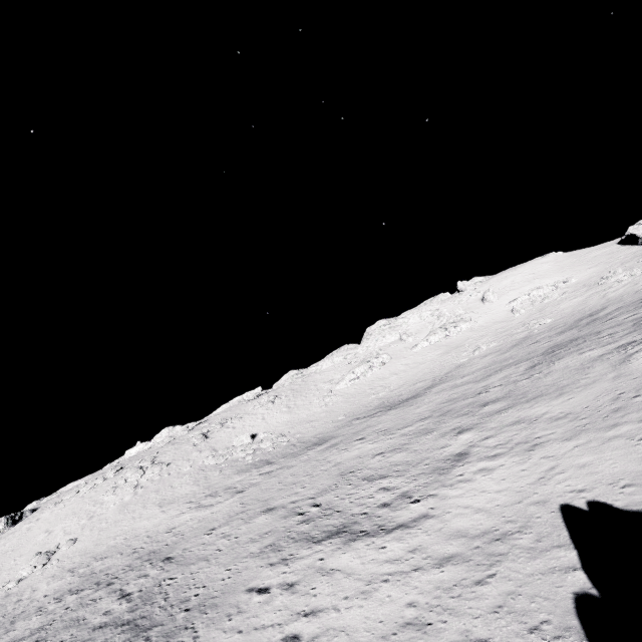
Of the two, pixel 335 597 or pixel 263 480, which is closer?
pixel 335 597

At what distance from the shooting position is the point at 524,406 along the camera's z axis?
19828mm

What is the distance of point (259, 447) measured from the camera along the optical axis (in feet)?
132

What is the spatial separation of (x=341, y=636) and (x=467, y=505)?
7048 mm

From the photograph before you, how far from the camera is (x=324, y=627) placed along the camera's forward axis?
10.5 meters

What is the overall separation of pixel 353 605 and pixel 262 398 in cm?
5058

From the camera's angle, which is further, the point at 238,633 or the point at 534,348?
the point at 534,348

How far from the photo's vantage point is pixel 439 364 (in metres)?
47.9

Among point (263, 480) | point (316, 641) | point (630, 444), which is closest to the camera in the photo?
point (316, 641)

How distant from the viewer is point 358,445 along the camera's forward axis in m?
26.8

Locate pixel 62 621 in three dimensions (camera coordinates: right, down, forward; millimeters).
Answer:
(-13981, 16262, 17375)

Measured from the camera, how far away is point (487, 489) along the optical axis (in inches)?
558

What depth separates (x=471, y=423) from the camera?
21.1 meters

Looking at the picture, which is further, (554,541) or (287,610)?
(287,610)

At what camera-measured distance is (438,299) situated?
78812 millimetres

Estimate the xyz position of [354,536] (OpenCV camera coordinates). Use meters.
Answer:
(1.55, 9.92, 14.80)

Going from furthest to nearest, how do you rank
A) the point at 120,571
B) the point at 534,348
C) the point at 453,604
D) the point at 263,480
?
the point at 534,348 > the point at 263,480 > the point at 120,571 > the point at 453,604

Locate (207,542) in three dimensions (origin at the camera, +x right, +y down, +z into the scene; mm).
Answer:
(-7121, 13835, 20078)

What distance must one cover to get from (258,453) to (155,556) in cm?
1778

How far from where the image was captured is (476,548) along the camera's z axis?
37.1 ft

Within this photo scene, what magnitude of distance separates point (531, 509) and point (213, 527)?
19.8 metres

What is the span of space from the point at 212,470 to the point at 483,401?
1196 inches

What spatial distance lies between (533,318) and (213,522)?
49.3 metres
